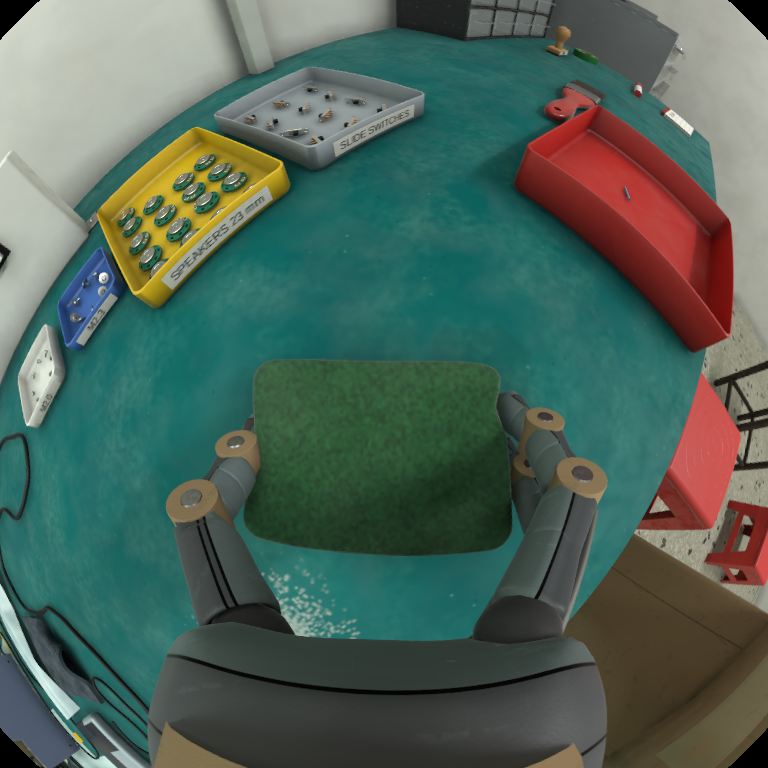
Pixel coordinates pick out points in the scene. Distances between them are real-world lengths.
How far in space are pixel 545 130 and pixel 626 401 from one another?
27.2cm

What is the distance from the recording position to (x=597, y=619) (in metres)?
0.189

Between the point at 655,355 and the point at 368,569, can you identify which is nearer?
the point at 368,569

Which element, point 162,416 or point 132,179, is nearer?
point 162,416

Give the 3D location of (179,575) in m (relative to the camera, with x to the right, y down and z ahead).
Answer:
(-0.118, 0.111, 0.128)

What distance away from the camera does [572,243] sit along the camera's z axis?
0.561 ft

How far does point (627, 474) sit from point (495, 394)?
119mm

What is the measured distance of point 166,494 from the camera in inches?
5.51

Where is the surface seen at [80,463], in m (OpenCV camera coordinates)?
(-0.221, 0.058, 0.144)

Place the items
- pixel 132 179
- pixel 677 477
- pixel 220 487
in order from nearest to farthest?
pixel 220 487 < pixel 132 179 < pixel 677 477

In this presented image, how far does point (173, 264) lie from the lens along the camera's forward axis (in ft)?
0.498

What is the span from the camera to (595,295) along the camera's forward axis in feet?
0.530

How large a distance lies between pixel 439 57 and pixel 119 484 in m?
0.593

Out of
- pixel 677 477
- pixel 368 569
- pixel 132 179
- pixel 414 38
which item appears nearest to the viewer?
pixel 368 569

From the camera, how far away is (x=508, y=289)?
162mm

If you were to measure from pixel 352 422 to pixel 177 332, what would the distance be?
14.1 centimetres

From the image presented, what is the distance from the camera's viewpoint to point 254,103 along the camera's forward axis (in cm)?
21.6

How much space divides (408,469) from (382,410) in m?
0.021

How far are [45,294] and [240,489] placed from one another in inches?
14.27

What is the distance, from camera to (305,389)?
0.338 feet

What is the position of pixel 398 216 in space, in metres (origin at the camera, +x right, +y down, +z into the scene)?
(0.009, -0.106, 0.176)

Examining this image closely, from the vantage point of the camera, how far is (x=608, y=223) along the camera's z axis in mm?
143

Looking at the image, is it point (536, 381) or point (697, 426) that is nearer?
point (536, 381)
